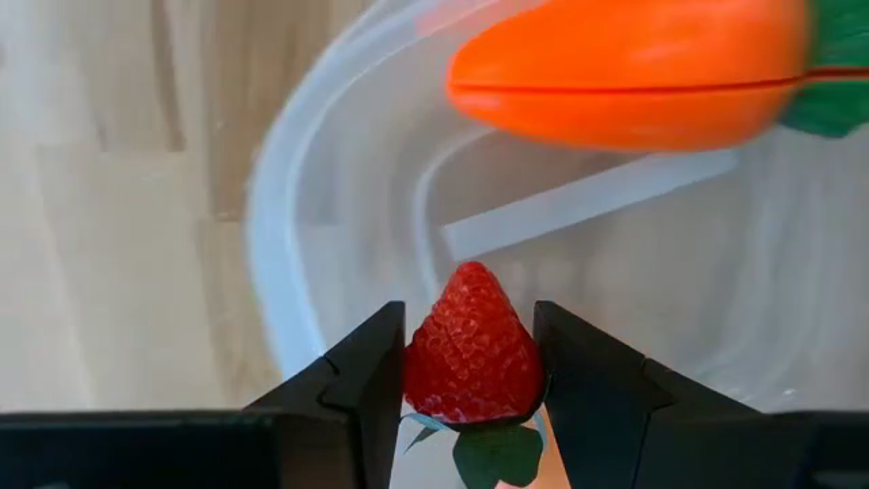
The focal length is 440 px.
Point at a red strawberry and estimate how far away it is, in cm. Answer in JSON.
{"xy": [471, 357], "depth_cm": 8.6}
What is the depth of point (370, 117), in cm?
12.2
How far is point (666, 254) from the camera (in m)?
0.14
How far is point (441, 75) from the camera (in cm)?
11.8
